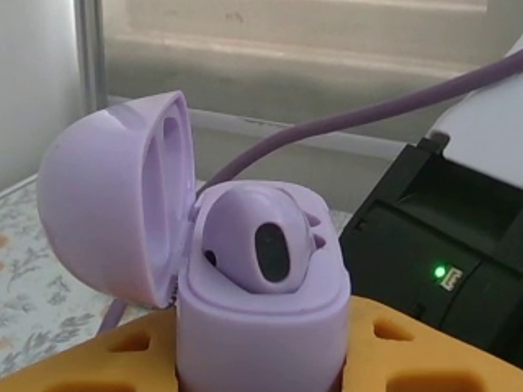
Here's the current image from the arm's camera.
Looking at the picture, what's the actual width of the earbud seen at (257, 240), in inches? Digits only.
0.5
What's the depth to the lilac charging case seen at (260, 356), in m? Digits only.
0.067
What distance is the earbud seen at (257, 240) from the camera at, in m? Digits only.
0.070
